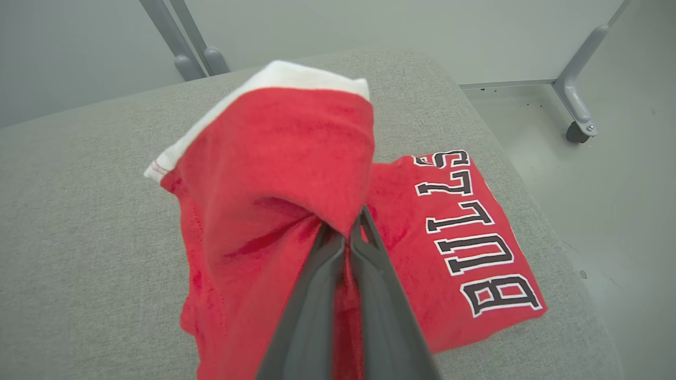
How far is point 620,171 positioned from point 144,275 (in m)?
1.021

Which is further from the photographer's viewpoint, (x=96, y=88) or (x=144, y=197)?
(x=96, y=88)

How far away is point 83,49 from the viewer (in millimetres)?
524

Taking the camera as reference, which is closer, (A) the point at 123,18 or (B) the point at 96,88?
(A) the point at 123,18

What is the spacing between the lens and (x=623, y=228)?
59.0cm

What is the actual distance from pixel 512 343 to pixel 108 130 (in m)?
0.462

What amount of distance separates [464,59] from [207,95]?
67.6 cm

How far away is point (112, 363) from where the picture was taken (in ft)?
0.614

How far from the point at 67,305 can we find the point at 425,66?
0.474 m

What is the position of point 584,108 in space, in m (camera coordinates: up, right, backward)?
(0.236, 0.690, -0.711)

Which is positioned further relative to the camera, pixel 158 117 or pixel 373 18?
pixel 373 18

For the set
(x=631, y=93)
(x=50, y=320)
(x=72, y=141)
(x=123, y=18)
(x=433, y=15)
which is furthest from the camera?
(x=631, y=93)

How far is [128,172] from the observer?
0.266 m

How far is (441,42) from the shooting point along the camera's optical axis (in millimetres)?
659

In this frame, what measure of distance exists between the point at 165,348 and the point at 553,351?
29.4 centimetres

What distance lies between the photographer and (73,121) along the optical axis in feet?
1.039

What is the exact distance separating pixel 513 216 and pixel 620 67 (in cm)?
107.8

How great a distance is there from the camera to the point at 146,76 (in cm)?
61.2

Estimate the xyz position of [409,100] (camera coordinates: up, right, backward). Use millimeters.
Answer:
(114, 88, -326)

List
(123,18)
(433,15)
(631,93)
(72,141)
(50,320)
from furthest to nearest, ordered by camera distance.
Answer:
(631,93)
(433,15)
(123,18)
(72,141)
(50,320)

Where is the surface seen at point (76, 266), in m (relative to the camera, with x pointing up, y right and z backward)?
(-0.065, -0.230, -0.218)

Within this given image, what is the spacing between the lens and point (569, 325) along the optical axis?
201 millimetres

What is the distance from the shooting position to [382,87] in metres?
0.338
